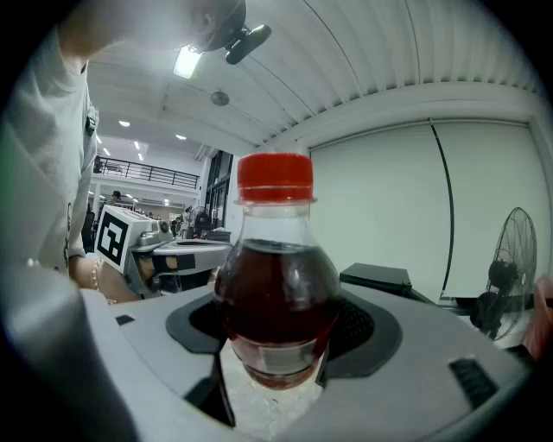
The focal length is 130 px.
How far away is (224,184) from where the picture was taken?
4.026 meters

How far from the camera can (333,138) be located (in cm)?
150.0

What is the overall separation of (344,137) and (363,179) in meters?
0.616

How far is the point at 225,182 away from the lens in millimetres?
3987

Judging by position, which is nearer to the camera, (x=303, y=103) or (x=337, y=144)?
(x=303, y=103)

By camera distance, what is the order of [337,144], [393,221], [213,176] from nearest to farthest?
[393,221] < [337,144] < [213,176]

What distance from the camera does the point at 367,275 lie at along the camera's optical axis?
1.814 ft

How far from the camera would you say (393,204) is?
3.472 ft

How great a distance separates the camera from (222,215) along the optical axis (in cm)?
388.5

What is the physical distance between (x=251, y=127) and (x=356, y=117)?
1.466 m

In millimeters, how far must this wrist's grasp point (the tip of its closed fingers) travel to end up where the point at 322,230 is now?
1635

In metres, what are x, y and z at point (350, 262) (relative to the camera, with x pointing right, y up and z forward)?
(0.831, -0.485, 1.349)

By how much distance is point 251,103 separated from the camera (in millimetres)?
1300

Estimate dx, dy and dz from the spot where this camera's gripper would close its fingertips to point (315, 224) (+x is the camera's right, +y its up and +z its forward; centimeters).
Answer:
(51.5, -1.6, 159.6)

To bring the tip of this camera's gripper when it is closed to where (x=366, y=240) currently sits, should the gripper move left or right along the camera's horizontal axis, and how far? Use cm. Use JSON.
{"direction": "right", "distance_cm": 96.3}

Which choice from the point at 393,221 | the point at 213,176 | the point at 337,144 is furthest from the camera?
the point at 213,176

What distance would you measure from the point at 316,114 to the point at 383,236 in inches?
67.55

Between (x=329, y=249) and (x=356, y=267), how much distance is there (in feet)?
2.757

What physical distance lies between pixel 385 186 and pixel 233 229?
9.047ft

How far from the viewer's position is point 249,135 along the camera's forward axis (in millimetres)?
1941

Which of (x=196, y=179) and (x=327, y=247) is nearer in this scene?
(x=327, y=247)

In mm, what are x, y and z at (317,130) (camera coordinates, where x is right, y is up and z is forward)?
(523, 1170, 1489)

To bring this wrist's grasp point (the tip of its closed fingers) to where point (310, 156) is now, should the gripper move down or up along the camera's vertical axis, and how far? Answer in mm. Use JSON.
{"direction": "up", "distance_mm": 986}

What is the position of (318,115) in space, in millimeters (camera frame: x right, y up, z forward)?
(534, 1373, 1410)

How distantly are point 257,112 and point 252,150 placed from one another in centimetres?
83.7

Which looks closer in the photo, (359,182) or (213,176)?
(359,182)

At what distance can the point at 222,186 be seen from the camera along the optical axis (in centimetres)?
414.8
